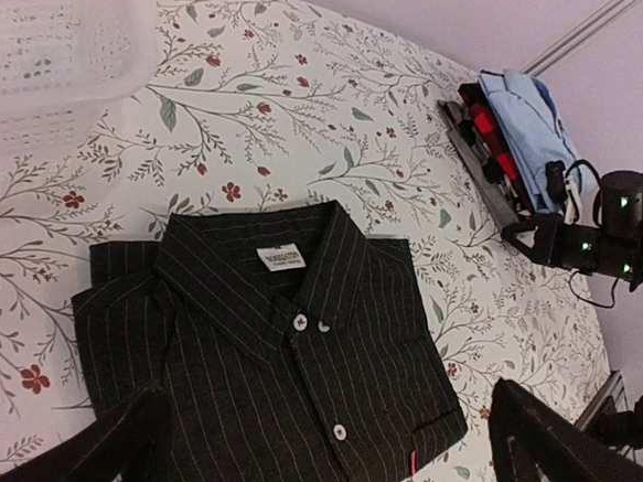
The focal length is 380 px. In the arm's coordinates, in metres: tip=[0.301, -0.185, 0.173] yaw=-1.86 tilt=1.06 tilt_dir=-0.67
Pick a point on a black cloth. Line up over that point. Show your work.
Black cloth: pixel (304, 377)
Where the gripper would land: (204, 399)
Gap right in the picture ~ 0.068 m
Gap up in the picture ~ 0.018 m
Picture right, in the arm's axes = (cos(yaw), sin(yaw)) = (cos(-1.86), sin(-1.86)) = (-0.285, -0.958)
Picture up, in the arm's axes = (-sin(yaw), cos(yaw)) = (0.958, -0.285)
Move = gap right * picture right + gap up * picture up = 0.068 * (-0.285, -0.958) + 0.018 * (0.958, -0.285) = (-0.002, -0.070) m
New position = tip + move = (0.301, -0.185) + (-0.002, -0.070) = (0.299, -0.255) m
Length of the move = sqrt((-0.002)**2 + (-0.070)**2) = 0.070 m
Lined up already (within 0.02 m)? 0.070 >= 0.02, so no
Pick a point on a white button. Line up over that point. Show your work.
White button: pixel (300, 322)
Where the gripper would land: (204, 399)
Gap right in the picture ~ 0.063 m
Gap up in the picture ~ 0.056 m
Picture right, in the arm's axes = (cos(yaw), sin(yaw)) = (cos(-1.86), sin(-1.86)) = (-0.285, -0.958)
Picture up, in the arm's axes = (-sin(yaw), cos(yaw)) = (0.958, -0.285)
Move = gap right * picture right + gap up * picture up = 0.063 * (-0.285, -0.958) + 0.056 * (0.958, -0.285) = (0.036, -0.076) m
New position = tip + move = (0.301, -0.185) + (0.036, -0.076) = (0.337, -0.261) m
Length of the move = sqrt(0.036**2 + (-0.076)**2) = 0.084 m
Lined up already (within 0.02 m)? 0.084 >= 0.02, so no
